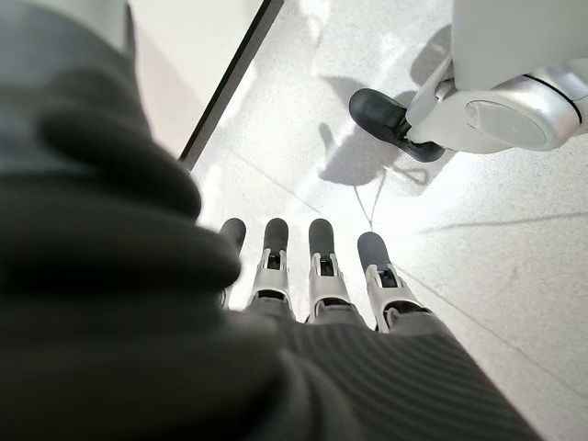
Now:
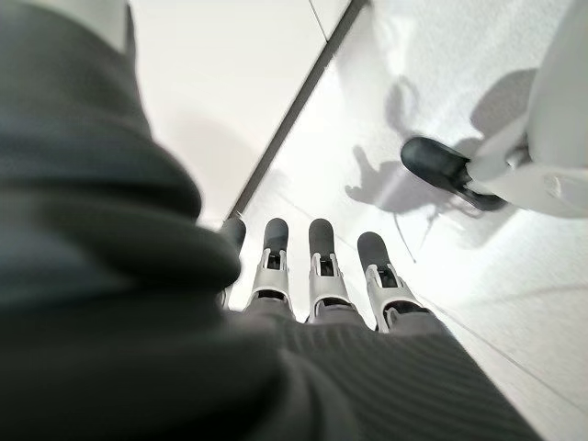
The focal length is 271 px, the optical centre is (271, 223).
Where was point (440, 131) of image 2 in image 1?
[386, 84]
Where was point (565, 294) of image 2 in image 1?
[489, 237]
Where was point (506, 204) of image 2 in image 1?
[443, 156]
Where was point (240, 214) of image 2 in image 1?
[190, 171]
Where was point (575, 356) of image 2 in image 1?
[497, 291]
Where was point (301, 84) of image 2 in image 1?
[249, 25]
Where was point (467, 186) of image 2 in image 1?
[406, 135]
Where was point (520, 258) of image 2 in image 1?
[452, 206]
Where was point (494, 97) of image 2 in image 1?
[438, 50]
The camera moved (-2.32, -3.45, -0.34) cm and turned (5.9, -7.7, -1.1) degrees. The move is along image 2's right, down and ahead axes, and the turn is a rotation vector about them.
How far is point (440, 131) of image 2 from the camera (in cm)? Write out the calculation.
Match in image 1: (386, 84)
Lens distortion: small
Without the rotation = (386, 84) rotated by (-5.9, 7.7, 1.1) degrees = (428, 112)
Disparity in y = 112 - 131 = -19 px
Pixels from centre = 112 - 223 = -111 px
Depth = (focal length * move down - pixels from centre * move ahead) / disparity = (271 * (-3.45) - (-111) * (-0.34)) / (-19) = (-934.95 - 37.74) / (-19) = -972.69 / (-19) = 51.2 cm
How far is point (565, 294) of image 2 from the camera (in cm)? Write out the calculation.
Match in image 1: (489, 237)
Lens distortion: too large to triangulate
Depth by eye ~ 42.1 cm
